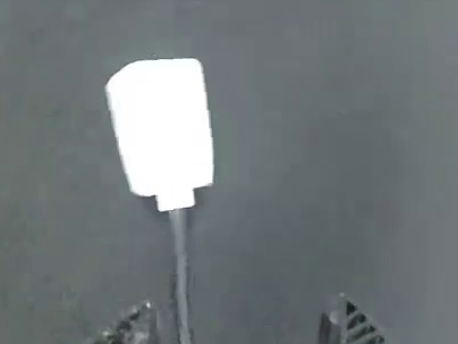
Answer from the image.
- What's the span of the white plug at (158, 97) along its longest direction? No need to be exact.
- 59 millimeters.
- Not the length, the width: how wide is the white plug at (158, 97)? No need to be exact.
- 38 millimeters.
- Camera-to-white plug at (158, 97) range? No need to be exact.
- 201 millimeters.
